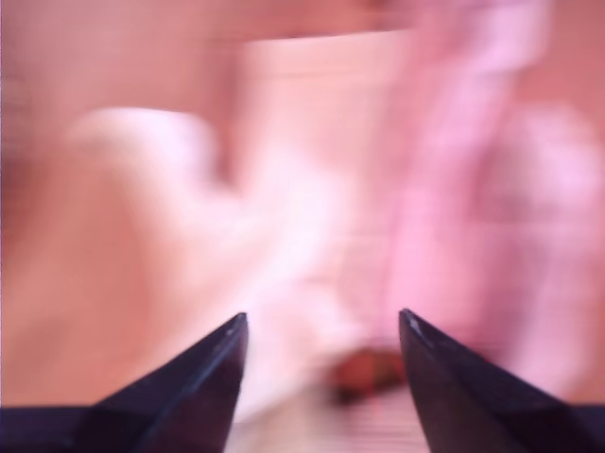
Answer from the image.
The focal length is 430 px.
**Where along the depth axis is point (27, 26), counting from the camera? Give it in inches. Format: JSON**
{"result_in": 12}

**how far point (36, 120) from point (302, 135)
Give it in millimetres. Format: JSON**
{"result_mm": 158}

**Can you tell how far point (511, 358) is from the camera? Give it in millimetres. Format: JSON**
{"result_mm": 172}

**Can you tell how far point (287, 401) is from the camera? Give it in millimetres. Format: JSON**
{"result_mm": 200}

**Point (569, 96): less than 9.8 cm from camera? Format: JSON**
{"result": false}

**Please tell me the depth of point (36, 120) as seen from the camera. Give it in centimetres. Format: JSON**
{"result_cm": 25}

